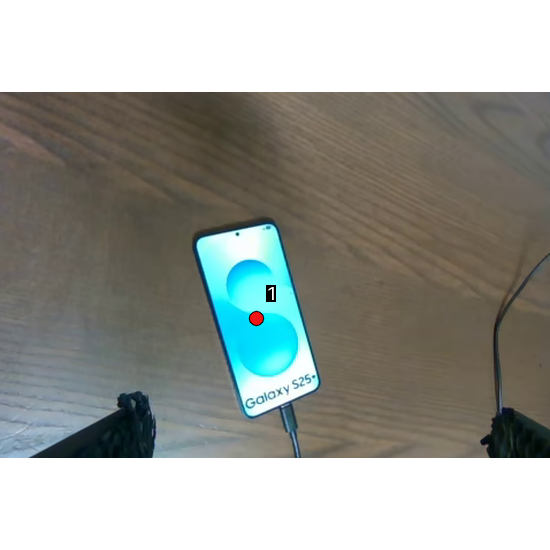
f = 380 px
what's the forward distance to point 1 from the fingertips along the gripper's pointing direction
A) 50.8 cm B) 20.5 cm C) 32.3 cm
B

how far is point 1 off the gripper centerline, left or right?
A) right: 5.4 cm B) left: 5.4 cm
B

